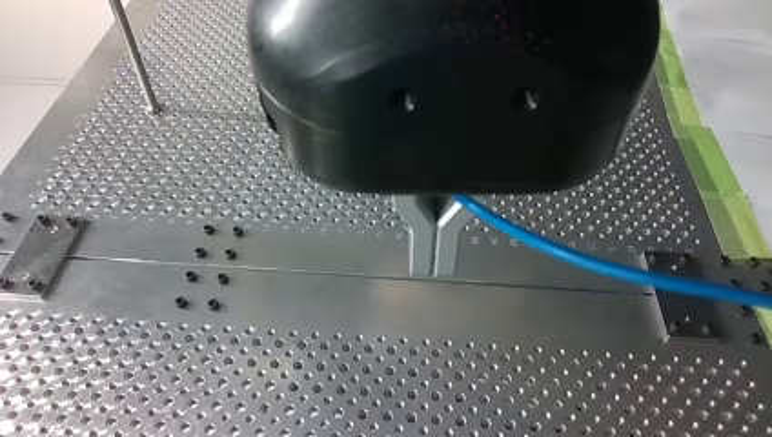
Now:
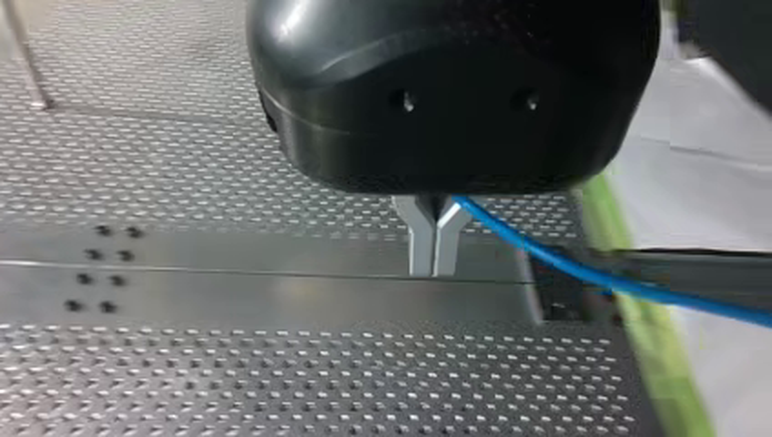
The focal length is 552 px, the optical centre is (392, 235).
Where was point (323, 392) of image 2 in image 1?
[426, 403]
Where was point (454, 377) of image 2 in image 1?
[571, 397]
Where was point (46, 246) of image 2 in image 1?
[157, 245]
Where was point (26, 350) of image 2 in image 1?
[140, 345]
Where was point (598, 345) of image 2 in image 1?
[735, 367]
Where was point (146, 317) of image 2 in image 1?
[250, 317]
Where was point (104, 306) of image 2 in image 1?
[212, 304]
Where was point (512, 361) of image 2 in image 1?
[635, 381]
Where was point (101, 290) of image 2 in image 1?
[208, 288]
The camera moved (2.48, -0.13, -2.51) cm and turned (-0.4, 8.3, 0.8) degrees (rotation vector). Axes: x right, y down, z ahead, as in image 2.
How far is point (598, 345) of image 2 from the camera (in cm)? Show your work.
Match in image 1: (735, 367)
Lens distortion: small
Without the rotation = (735, 367) rotated by (0.4, -8.3, -0.8) degrees = (634, 349)
Shift in x = 634 - 598 = 36 px
Pixels from centre = 634 - 392 = 242 px
Depth = (focal length × move right - pixels from centre × move ahead) / shift = (552 × 2.48 - 242 × (-2.51)) / 36 = (1368.96 - (-607.42)) / 36 = 1976.38 / 36 = 54.9 cm
